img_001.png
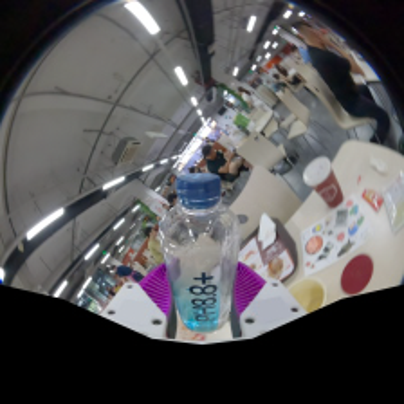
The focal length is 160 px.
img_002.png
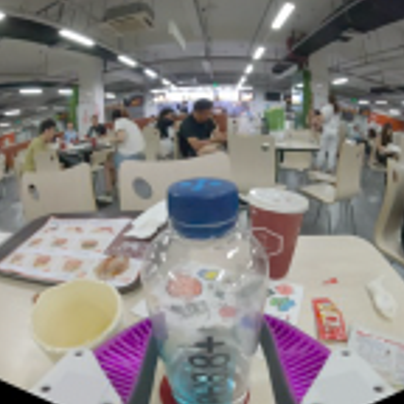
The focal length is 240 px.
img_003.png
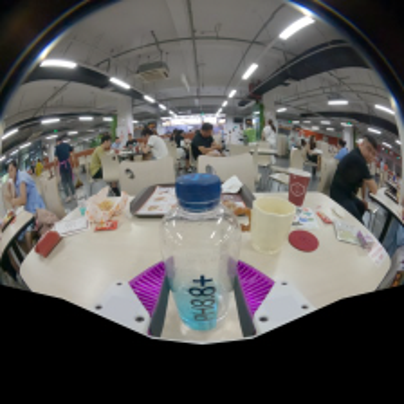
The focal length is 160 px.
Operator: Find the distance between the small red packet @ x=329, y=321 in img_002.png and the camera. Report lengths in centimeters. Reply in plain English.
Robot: The camera is 26 cm from the small red packet @ x=329, y=321 in img_002.png.
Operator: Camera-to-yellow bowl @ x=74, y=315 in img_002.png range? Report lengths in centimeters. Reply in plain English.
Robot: Around 20 cm.
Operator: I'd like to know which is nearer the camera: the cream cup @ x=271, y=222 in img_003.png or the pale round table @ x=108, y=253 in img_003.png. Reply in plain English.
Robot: That's the cream cup.
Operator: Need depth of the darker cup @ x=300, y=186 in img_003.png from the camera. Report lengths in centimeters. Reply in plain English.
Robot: Estimated at 47 cm.
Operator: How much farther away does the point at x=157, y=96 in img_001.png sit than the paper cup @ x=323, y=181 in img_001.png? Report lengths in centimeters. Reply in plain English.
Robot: 353 cm.
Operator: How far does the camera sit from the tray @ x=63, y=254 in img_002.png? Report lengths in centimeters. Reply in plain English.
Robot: About 43 cm.
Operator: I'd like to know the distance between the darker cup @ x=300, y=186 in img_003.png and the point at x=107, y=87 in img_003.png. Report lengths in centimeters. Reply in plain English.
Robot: I get 511 cm.
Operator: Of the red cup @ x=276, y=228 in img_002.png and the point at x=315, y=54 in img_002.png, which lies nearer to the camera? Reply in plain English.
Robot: The closer one is the red cup @ x=276, y=228 in img_002.png.
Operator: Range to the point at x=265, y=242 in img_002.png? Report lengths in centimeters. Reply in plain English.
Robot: Estimated at 34 cm.
